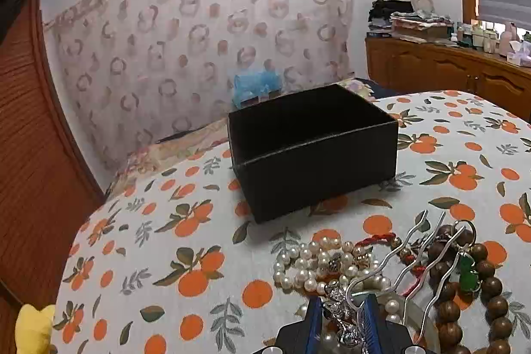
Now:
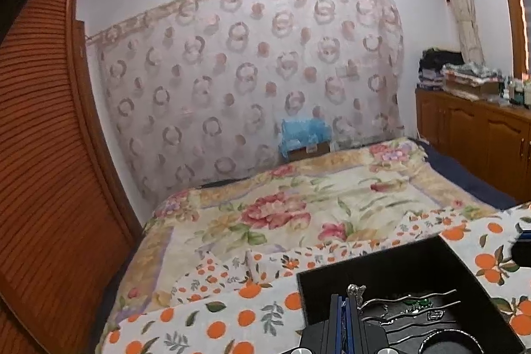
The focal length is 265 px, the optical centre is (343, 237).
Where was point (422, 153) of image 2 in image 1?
[368, 90]
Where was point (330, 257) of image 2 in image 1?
hidden
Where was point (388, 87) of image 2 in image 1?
[337, 37]
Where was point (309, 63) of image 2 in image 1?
[259, 19]
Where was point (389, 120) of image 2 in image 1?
[339, 67]
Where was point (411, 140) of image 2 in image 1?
[358, 79]
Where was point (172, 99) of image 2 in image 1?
[128, 67]
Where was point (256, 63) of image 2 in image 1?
[208, 24]
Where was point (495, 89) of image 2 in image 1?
[443, 33]
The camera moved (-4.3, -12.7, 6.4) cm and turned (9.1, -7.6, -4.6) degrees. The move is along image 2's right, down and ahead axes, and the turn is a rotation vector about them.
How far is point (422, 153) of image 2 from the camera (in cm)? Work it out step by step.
In image 1: (368, 90)
Lens distortion: too large to triangulate
Depth ≈ 125.3 cm
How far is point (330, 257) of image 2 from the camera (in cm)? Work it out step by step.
In image 1: hidden, so can't triangulate
Depth ≈ 69.9 cm
